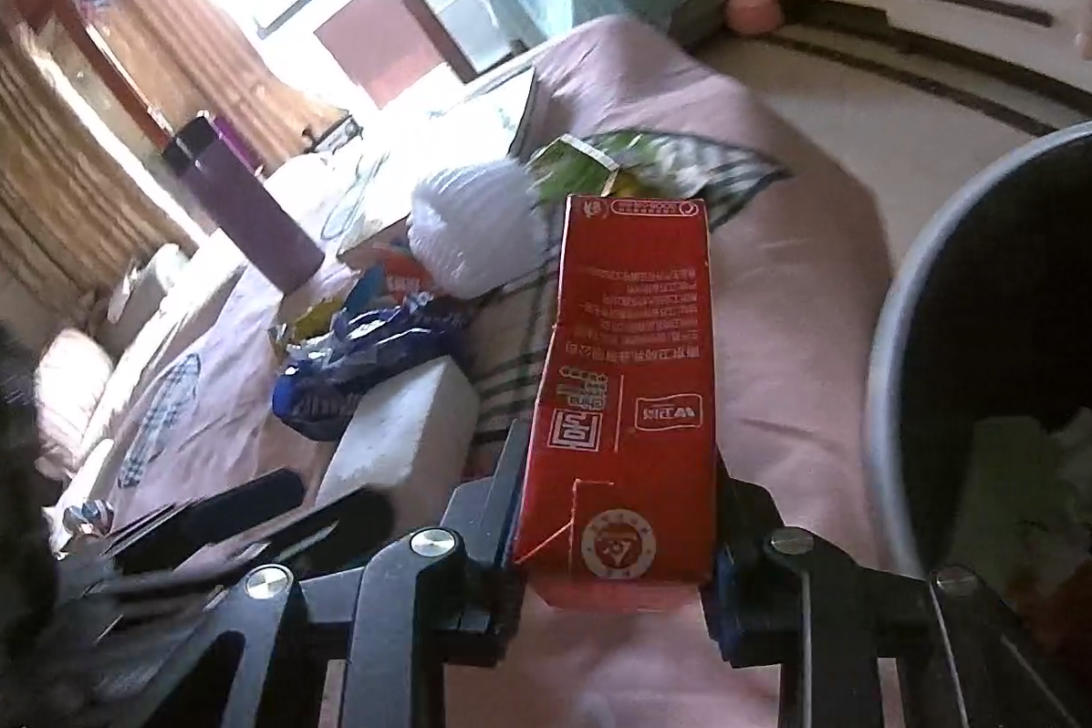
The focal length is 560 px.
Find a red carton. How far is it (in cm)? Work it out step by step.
Pixel: (627, 387)
Opposite edges: (536, 398), (715, 411)
Apparent size = √((715 - 536)² + (411 - 398)²) = 179 px
Physical size ≈ 3.1 cm
Depth = focal length × physical size / apparent size = 560 × 3.1 / 179 = 9.7 cm
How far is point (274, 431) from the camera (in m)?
0.324
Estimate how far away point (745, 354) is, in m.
0.179
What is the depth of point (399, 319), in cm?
25.2
